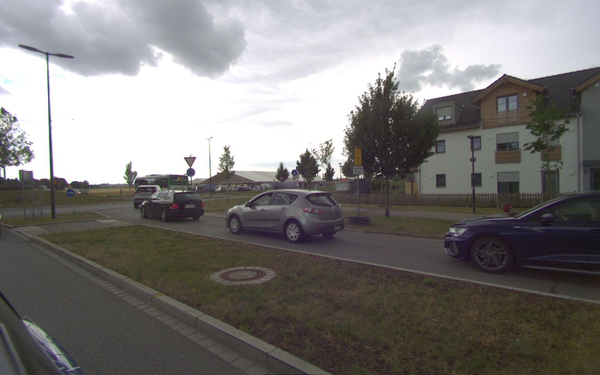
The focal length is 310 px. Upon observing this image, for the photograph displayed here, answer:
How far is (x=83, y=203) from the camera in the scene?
28.0 meters

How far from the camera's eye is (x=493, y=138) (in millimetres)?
24203

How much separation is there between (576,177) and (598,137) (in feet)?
9.05

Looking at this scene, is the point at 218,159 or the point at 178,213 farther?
the point at 218,159

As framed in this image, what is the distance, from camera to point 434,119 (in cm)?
1397

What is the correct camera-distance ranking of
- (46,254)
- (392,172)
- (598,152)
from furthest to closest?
1. (598,152)
2. (392,172)
3. (46,254)

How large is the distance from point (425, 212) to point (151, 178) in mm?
34362

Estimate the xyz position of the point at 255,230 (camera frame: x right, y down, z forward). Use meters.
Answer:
(-1.21, 1.29, 9.52)

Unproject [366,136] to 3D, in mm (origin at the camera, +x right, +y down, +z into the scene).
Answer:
(3137, -2132, 13767)

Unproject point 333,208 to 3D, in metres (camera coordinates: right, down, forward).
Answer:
(1.02, 0.57, 8.39)

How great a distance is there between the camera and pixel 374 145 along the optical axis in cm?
1363

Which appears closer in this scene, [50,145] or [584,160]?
[50,145]

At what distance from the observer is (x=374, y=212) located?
18451 mm

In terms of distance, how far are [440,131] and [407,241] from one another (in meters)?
6.94

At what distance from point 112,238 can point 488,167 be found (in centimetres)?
2580

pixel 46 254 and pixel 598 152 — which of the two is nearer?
pixel 46 254

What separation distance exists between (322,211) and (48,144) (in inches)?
603

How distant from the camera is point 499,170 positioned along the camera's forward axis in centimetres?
2401

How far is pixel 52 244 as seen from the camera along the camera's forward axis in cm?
857

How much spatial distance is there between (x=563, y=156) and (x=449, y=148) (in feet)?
24.3

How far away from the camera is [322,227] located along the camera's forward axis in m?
8.12

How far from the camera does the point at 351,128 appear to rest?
51.8 ft

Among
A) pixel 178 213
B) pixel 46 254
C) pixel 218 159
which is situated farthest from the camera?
pixel 218 159
